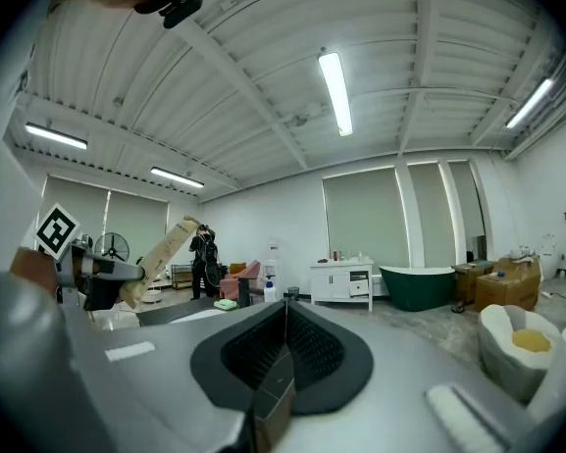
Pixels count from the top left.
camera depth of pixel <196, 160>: 2.54 m
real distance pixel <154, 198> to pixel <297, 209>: 3.86 m
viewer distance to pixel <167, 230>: 3.62 m
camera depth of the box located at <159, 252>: 0.23 m
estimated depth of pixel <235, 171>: 3.13 m
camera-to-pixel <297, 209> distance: 3.10 m
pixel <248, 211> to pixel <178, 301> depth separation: 1.22 m
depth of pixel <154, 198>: 3.33 m
